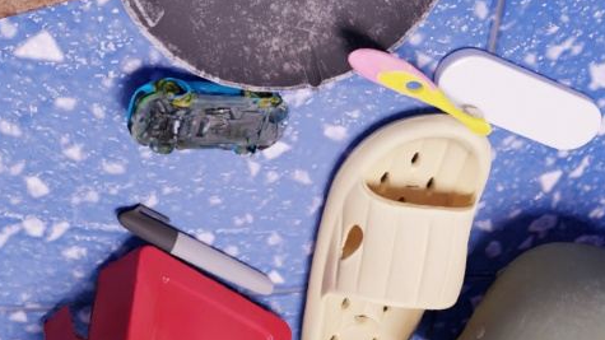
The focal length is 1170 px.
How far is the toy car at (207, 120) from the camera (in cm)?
74.7
